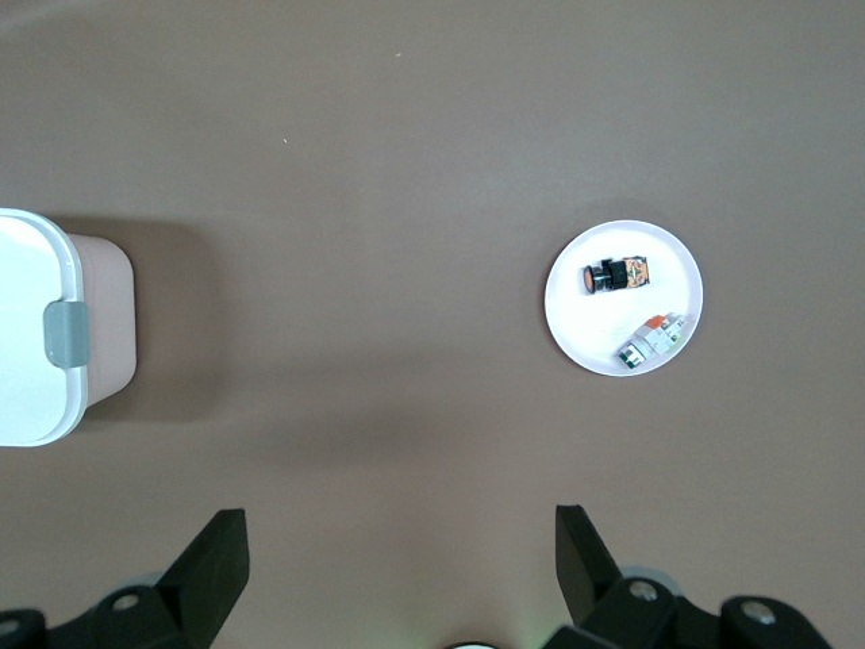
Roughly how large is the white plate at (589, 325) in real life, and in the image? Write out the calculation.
Physical span: about 18.5 cm
Opposite edges: (545, 298), (702, 298)
Span in pixels = 702 - 545 = 157 px
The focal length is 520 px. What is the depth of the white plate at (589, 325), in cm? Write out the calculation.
Distance from the camera = focal length * physical span / span in pixels = 520 * 18.5 / 157 = 61.3 cm
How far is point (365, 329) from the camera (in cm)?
65.1
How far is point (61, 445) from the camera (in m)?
0.687
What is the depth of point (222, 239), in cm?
64.3
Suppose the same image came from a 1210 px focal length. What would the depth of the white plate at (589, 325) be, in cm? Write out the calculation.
Distance from the camera = focal length * physical span / span in pixels = 1210 * 18.5 / 157 = 142.6 cm
